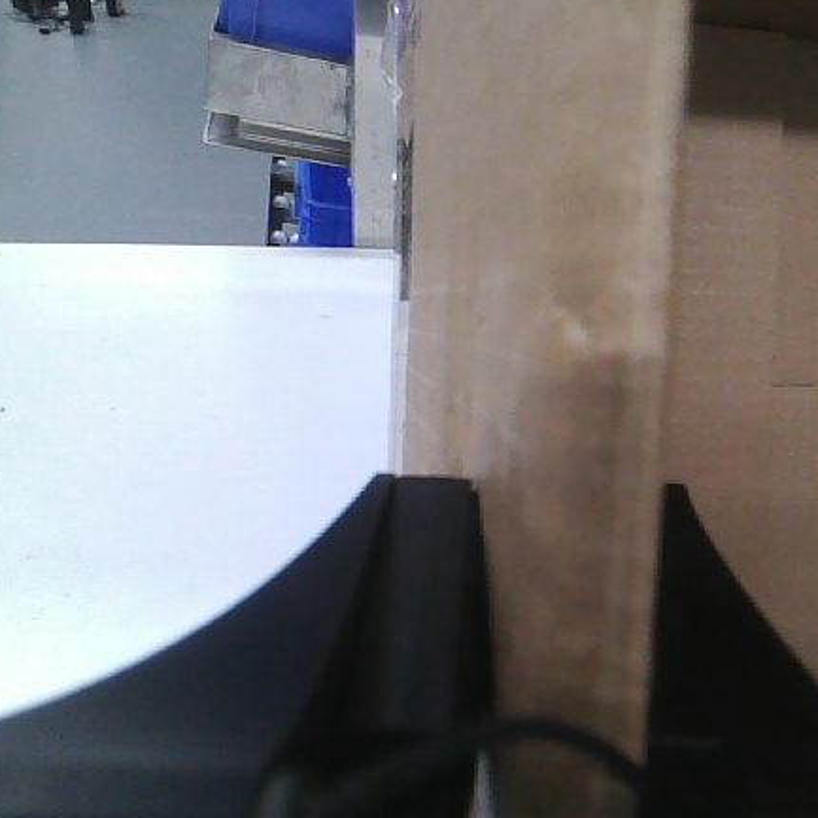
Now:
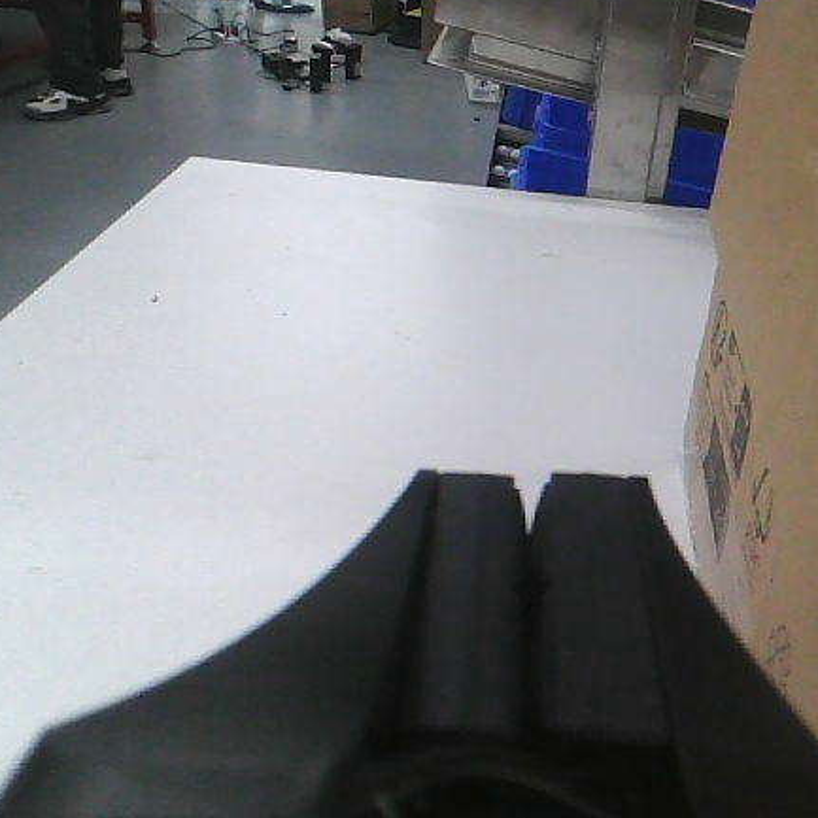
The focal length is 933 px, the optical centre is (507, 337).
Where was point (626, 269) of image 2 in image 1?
[387, 326]
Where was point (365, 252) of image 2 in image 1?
[170, 337]
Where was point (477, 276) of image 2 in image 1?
[266, 350]
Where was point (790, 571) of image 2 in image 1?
hidden
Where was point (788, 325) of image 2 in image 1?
hidden
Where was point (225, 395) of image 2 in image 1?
[78, 501]
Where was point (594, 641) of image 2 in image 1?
on the gripper
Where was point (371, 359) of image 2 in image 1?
[189, 449]
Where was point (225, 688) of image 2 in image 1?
on the gripper
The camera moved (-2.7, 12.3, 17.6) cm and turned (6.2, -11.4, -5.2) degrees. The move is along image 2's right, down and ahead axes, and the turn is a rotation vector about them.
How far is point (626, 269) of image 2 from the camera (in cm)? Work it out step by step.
In image 1: (387, 326)
Lens distortion: small
With the camera's turn undone = (387, 326) rotated by (-6.2, 11.4, 5.2) degrees = (570, 425)
Disparity in y = 425 - 269 = 156 px
Pixels from centre = 425 - 337 = 88 px
Depth = (focal length * move down - pixels from centre * move ahead) / disparity = (933 * 12.3 - 88 * 17.6) / 156 = (11475.9 - 1548.8) / 156 = 9927.1 / 156 = 63.6 cm
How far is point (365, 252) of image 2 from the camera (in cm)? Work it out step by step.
In image 1: (170, 337)
Lens distortion: small
With the camera's turn undone = (170, 337) rotated by (-6.2, 11.4, 5.2) degrees = (364, 415)
Disparity in y = 415 - 252 = 163 px
Pixels from centre = 415 - 337 = 78 px
Depth = (focal length * move down - pixels from centre * move ahead) / disparity = (933 * 12.3 - 78 * 17.6) / 163 = (11475.9 - 1372.8) / 163 = 10103.1 / 163 = 62.0 cm
